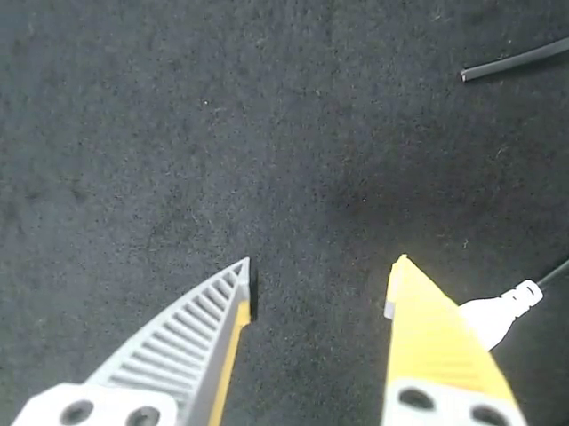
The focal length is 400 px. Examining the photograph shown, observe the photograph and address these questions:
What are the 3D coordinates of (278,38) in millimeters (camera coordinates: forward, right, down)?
(160, 2, -67)

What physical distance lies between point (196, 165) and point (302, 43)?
0.215 ft

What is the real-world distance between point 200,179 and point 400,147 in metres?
0.08

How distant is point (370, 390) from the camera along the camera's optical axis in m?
0.18

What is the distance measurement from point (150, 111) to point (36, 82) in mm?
50

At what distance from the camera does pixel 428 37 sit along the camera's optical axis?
156 millimetres

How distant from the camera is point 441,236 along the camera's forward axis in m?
0.17

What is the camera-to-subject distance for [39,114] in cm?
17.4

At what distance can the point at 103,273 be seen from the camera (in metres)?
0.18

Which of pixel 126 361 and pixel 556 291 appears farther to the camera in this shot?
pixel 556 291

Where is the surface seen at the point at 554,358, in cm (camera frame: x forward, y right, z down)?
(17.6, 12.2, 6.6)

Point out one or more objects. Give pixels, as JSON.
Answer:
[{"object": "black cable", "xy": [516, 64]}]

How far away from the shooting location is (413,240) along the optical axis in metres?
0.17

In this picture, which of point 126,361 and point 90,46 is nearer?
point 126,361

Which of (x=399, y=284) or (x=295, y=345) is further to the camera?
(x=295, y=345)

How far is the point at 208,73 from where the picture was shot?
16.5 centimetres

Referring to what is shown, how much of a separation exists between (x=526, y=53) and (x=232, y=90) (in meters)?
0.11

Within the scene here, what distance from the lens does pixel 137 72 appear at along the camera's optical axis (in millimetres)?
167
